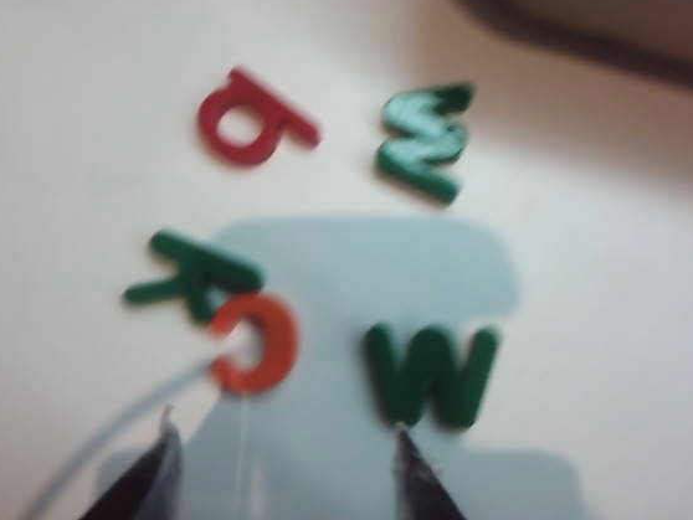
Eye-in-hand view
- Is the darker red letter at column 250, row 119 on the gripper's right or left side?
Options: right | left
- left
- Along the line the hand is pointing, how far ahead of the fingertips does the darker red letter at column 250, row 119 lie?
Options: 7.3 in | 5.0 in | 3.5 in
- 3.5 in
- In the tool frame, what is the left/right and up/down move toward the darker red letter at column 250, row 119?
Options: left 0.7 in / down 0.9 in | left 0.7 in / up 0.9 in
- left 0.7 in / up 0.9 in
